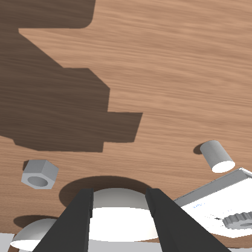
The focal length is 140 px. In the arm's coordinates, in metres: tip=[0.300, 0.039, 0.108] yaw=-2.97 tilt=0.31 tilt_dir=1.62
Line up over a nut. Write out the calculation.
Nut: at (41, 171)
Where the gripper would land: (117, 133)
Gap right in the picture ≈ -0.073 m
Gap up in the picture ≈ -0.040 m
Picture right, in the arm's axes = (cos(yaw), sin(yaw)) = (cos(-2.97), sin(-2.97)) = (-0.985, -0.171)
Picture up, in the arm's axes = (-sin(yaw), cos(yaw)) = (0.171, -0.985)
Move = gap right * picture right + gap up * picture up = -0.073 * (-0.985, -0.171) + (-0.040) * (0.171, -0.985) = (0.065, 0.052) m
New position = tip + move = (0.300, 0.039) + (0.065, 0.052) = (0.365, 0.091) m
Distance to move = sqrt(0.065^2 + 0.052^2) = 0.083 m
Lined up to begin with (within 0.02 m)? 0.083 >= 0.02, so no
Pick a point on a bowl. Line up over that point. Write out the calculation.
Bowl: at (121, 219)
Where the gripper would land: (117, 133)
Gap right in the picture ≈ 0.018 m
Gap up in the picture ≈ -0.176 m
Picture right, in the arm's axes = (cos(yaw), sin(yaw)) = (cos(-2.97), sin(-2.97)) = (-0.985, -0.171)
Picture up, in the arm's axes = (-sin(yaw), cos(yaw)) = (0.171, -0.985)
Move = gap right * picture right + gap up * picture up = 0.018 * (-0.985, -0.171) + (-0.176) * (0.171, -0.985) = (-0.048, 0.170) m
New position = tip + move = (0.300, 0.039) + (-0.048, 0.170) = (0.252, 0.209) m
Distance to move = sqrt((-0.048)^2 + 0.170^2) = 0.177 m
Lined up to begin with (within 0.02 m)? 0.177 >= 0.02, so no
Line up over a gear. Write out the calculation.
Gear: at (244, 218)
Where the gripper would land: (117, 133)
Gap right in the picture ≈ 0.185 m
Gap up in the picture ≈ -0.132 m
Picture right, in the arm's axes = (cos(yaw), sin(yaw)) = (cos(-2.97), sin(-2.97)) = (-0.985, -0.171)
Picture up, in the arm's axes = (-sin(yaw), cos(yaw)) = (0.171, -0.985)
Move = gap right * picture right + gap up * picture up = 0.185 * (-0.985, -0.171) + (-0.132) * (0.171, -0.985) = (-0.205, 0.098) m
New position = tip + move = (0.300, 0.039) + (-0.205, 0.098) = (0.095, 0.137) m
Distance to move = sqrt((-0.205)^2 + 0.098^2) = 0.227 m
Lined up to begin with (within 0.02 m)? 0.227 >= 0.02, so no
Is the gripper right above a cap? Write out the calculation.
Cap: at (216, 156)
Where the gripper would land: (117, 133)
Gap right in the picture ≈ 0.079 m
Gap up in the picture ≈ -0.007 m
Picture right, in the arm's axes = (cos(yaw), sin(yaw)) = (cos(-2.97), sin(-2.97)) = (-0.985, -0.171)
Picture up, in the arm's axes = (-sin(yaw), cos(yaw)) = (0.171, -0.985)
Move = gap right * picture right + gap up * picture up = 0.079 * (-0.985, -0.171) + (-0.007) * (0.171, -0.985) = (-0.079, -0.007) m
New position = tip + move = (0.300, 0.039) + (-0.079, -0.007) = (0.221, 0.032) m
Distance to move = sqrt((-0.079)^2 + (-0.007)^2) = 0.079 m
Lined up (within 0.02 m)? 0.079 >= 0.02, so no
